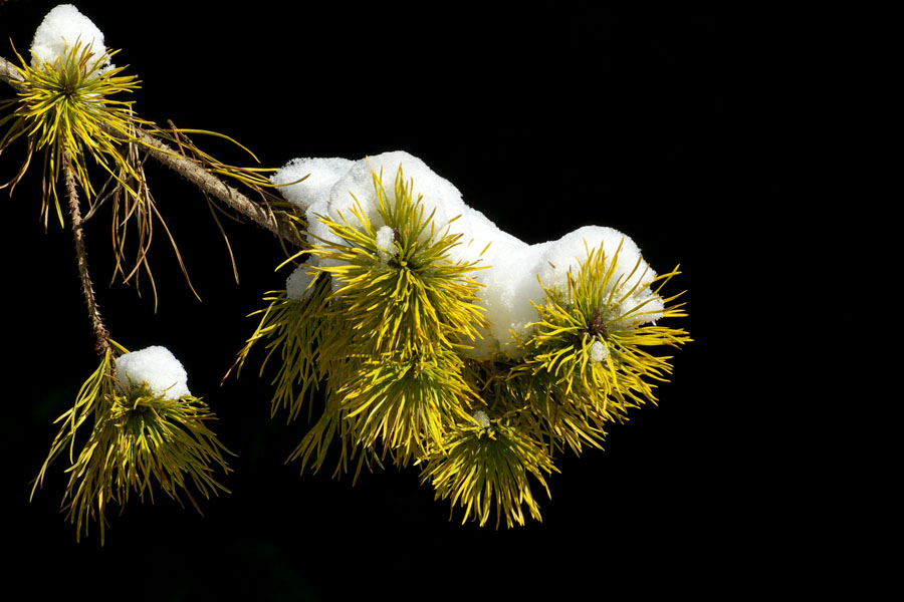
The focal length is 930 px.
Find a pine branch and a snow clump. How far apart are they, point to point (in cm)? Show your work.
Pine branch: at (83, 259), depth ≈ 60.8 cm
Snow clump: at (473, 244), depth ≈ 52.4 cm
Gap in the image plane ≈ 25.2 cm
Depth gap = 60.8 - 52.4 = 8.4 cm
Straight-line distance = √(gap in the image plane² + depth gap²) = √(25.2² + 8.4²) = 26.6 cm
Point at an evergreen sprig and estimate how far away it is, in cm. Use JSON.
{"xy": [432, 375], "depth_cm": 50.4}
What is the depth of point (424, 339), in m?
0.484
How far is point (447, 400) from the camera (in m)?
0.507
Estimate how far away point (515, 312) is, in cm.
51.6
